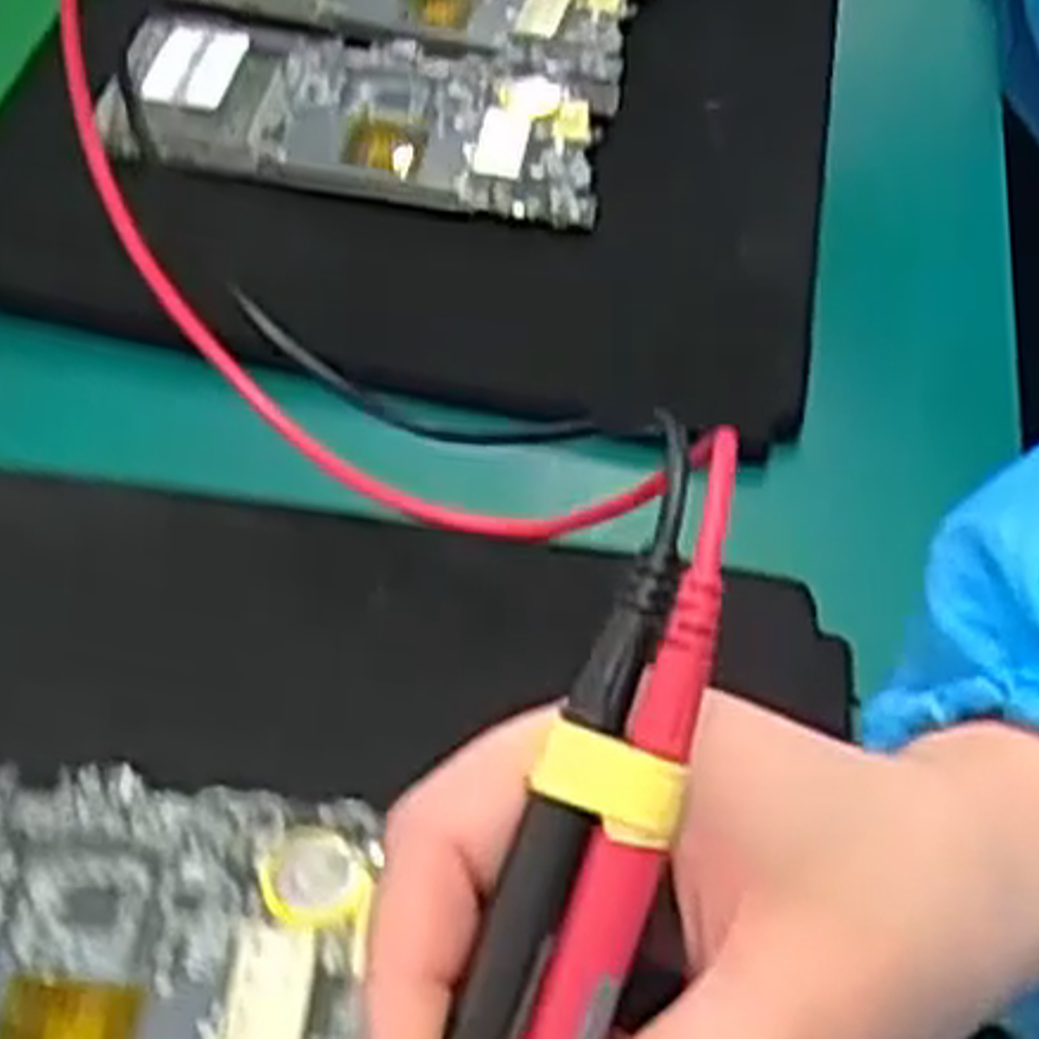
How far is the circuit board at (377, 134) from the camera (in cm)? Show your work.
Edges: (99, 96), (594, 175)
Actual span ≈ 15.7 cm
Apparent span = √((594 - 99)² + (175 - 96)²) = 501 px
Focal length ≈ 1750 px
Distance from the camera = focal length · actual span / apparent span = 1750 · 15.7 / 501 = 54.8 cm
